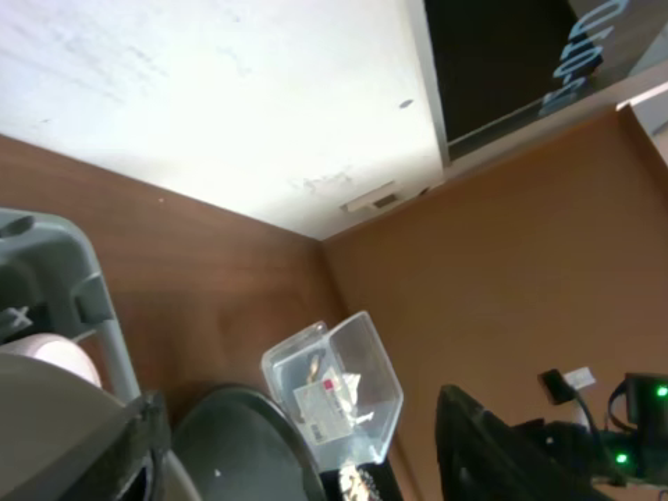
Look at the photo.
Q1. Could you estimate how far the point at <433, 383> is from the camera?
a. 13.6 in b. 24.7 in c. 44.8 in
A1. c

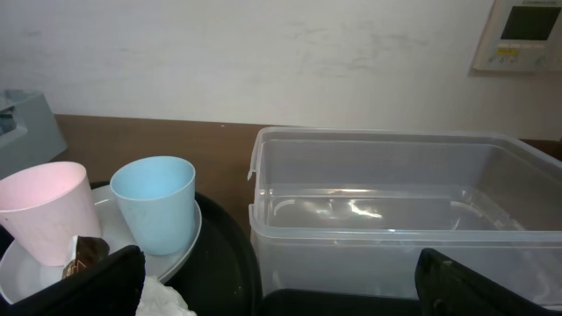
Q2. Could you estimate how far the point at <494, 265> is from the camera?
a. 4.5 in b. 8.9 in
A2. b

